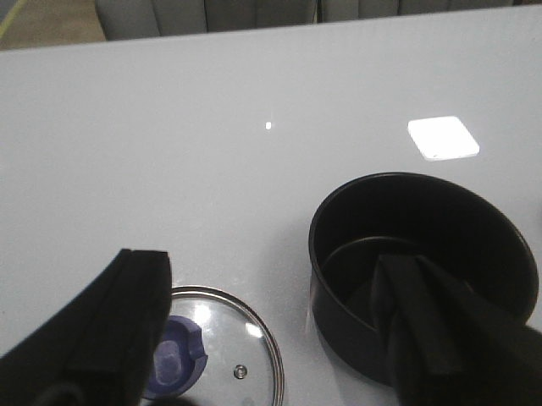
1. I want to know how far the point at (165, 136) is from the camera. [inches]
About 22.7 in.
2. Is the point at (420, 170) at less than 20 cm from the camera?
Nope.
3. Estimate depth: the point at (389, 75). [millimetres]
About 687 mm.
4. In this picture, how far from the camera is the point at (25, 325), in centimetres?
About 37.8 cm.
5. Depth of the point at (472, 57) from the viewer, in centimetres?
About 72.4 cm.
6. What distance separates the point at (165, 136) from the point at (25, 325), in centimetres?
About 28.8 cm.
